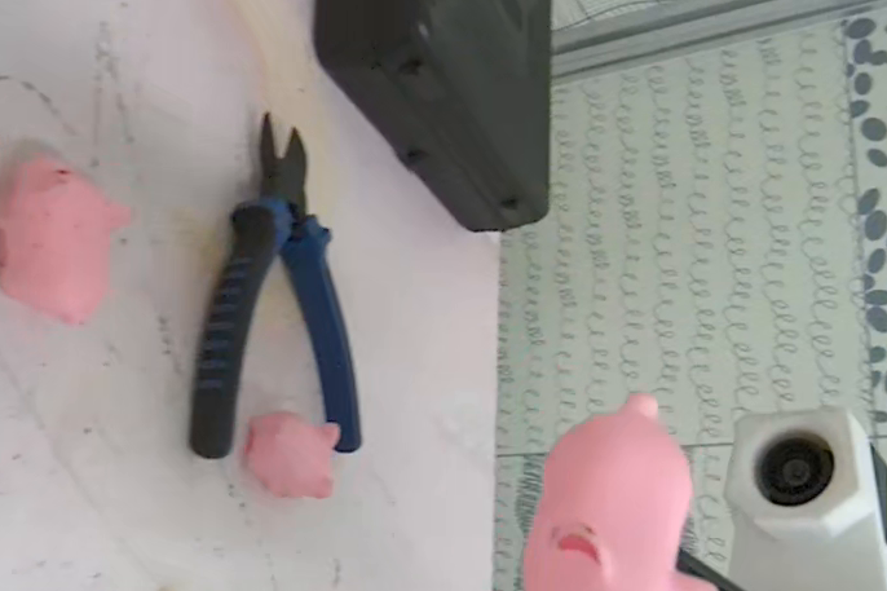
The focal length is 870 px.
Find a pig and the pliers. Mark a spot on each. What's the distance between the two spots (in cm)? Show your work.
Pig: at (604, 582), depth: about 15.1 cm
Pliers: at (268, 226), depth: about 36.6 cm
Gap across the image: about 12.8 cm
Depth gap = 36.6 - 15.1 = 21.5 cm
Straight-line distance = sqrt(gap across the image^2 + depth gap^2) = sqrt(12.8^2 + 21.5^2) = 25.0 cm
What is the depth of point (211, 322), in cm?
34.6
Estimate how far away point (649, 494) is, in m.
0.156
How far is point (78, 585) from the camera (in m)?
0.287
